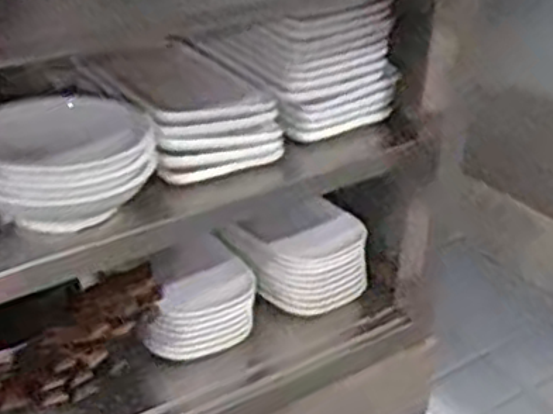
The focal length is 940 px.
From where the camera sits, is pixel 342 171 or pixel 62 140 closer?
pixel 62 140

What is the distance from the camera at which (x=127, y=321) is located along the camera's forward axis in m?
1.247

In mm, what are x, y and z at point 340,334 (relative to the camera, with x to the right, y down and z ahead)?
(100, 199, 1475)

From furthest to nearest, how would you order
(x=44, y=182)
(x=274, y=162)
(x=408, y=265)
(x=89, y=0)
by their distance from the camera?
(x=408, y=265)
(x=274, y=162)
(x=44, y=182)
(x=89, y=0)

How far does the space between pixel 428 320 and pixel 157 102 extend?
0.614 m

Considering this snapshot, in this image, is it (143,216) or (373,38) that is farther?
(373,38)

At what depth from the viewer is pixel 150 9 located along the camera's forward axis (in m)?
0.915

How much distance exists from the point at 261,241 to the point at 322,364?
0.209 metres

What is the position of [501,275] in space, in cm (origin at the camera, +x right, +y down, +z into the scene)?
(40.2, 12.2, 169.4)

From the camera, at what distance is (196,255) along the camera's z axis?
138.6cm

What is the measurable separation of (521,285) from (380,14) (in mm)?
635

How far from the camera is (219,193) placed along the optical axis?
1.262 meters

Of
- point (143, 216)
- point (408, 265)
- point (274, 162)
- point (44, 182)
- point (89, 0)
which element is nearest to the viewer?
point (89, 0)

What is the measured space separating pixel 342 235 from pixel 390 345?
19.5 centimetres

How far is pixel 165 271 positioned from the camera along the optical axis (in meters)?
1.348

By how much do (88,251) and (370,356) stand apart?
0.575m

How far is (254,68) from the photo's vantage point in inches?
49.10

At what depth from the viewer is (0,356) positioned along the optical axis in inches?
47.72

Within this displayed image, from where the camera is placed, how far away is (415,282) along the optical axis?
1529 millimetres

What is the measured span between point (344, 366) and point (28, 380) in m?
0.512

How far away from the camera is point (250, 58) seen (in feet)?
4.053

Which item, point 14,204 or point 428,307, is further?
point 428,307

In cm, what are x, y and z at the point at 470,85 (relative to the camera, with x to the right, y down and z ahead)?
(30.5, -19.2, 147.7)
